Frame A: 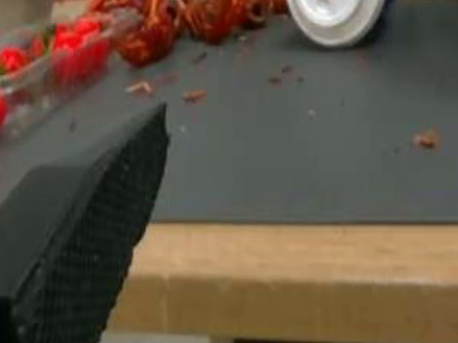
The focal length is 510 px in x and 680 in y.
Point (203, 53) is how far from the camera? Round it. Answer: Roughly 47 centimeters
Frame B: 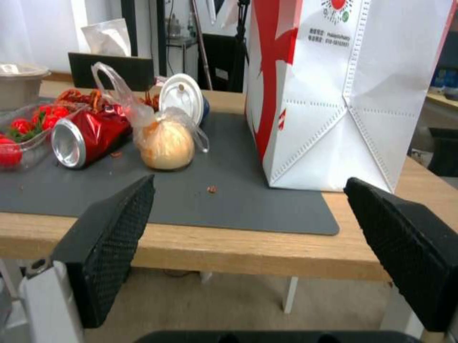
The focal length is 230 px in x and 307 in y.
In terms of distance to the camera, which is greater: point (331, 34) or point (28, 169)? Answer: Point (28, 169)
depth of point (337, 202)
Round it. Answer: Roughly 33 centimeters
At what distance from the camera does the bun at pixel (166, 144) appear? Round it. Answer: Roughly 34 centimeters
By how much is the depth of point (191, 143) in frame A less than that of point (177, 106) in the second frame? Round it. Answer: 14 centimeters
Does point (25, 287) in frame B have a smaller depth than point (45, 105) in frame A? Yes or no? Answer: Yes
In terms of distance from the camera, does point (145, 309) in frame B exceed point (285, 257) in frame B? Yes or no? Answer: Yes
